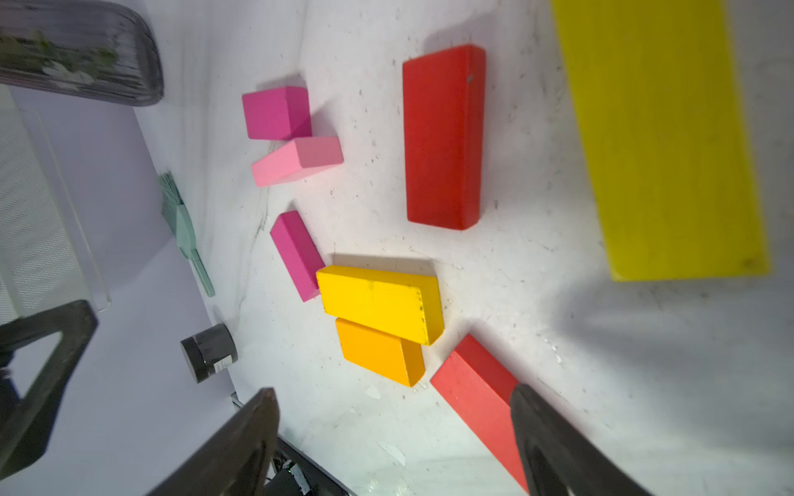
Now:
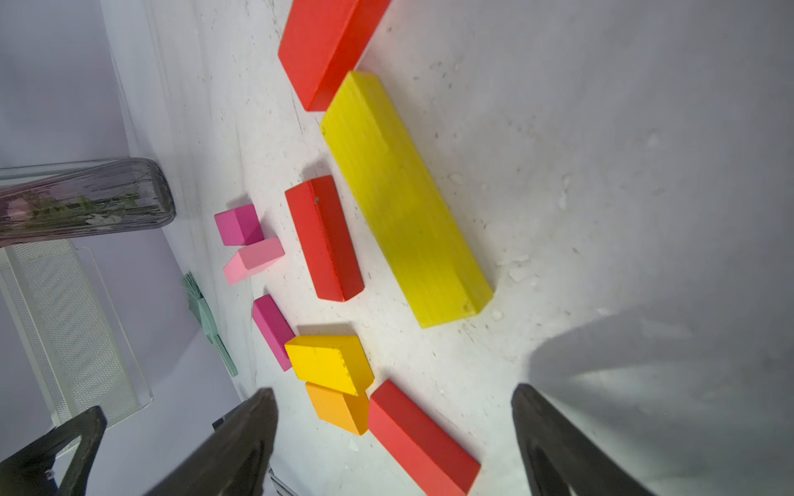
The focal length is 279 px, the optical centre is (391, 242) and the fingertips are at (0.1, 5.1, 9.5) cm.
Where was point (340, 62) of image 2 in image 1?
out of view
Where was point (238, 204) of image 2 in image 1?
[285, 85]
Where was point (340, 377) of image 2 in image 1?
[407, 321]
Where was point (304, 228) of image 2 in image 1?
[419, 122]
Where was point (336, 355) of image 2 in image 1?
[412, 295]
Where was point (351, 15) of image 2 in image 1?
out of view
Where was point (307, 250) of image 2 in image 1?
[413, 154]
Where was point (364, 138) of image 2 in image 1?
out of view
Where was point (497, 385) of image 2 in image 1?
[674, 368]
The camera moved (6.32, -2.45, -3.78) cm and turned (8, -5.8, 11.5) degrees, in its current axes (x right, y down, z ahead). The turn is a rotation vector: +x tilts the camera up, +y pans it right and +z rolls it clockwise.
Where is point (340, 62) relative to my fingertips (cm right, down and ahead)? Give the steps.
Match in image 1: out of view, so can't triangulate
Estimated depth ≈ 10.5 cm
Right of the camera ≈ -1.9 cm
Down from the camera ≈ -6.3 cm
Offset = (right, down, depth) - fingertips = (-1.9, -6.3, 10.5) - (0.1, 5.1, 9.5) = (-2.0, -11.4, 1.0) cm
Between the fingers? no
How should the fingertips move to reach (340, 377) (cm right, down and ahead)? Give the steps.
Match in image 1: (407, 321)
Lens distortion: small
Corrected for the turn = (407, 321) rotated by (-8, 5.8, -11.5) degrees = (458, 358)
Parallax in x = 458 - 340 = 118 px
Pixels from centre = 458 - 391 = 67 px
Depth = (focal length * move right - pixels from centre * move ahead) / parallax = (279 * 6.32 - 67 * (-3.78)) / 118 = (1763.28 - (-253.26)) / 118 = 2016.54 / 118 = 17.1 cm
Right of the camera ≈ -3.2 cm
Down from the camera ≈ 7.7 cm
Offset = (right, down, depth) - fingertips = (-3.2, 7.7, 17.1) - (0.1, 5.1, 9.5) = (-3.3, 2.6, 7.6) cm
Between the fingers? no
